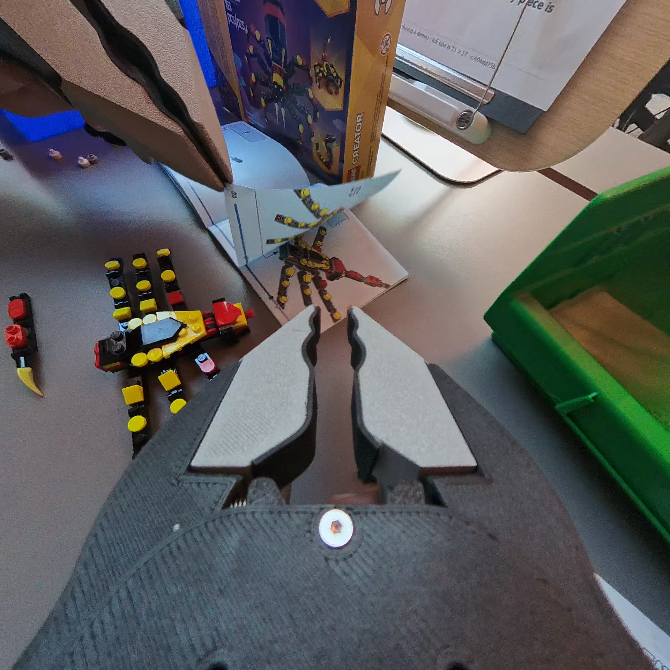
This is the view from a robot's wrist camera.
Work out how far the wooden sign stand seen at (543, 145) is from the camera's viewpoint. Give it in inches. 7.6 in
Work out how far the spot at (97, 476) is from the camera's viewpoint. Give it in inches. 5.6 in
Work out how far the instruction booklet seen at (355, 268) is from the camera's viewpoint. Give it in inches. 8.5 in
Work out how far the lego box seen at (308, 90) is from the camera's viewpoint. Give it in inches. 8.5 in
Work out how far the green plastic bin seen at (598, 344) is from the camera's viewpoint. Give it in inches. 7.9 in
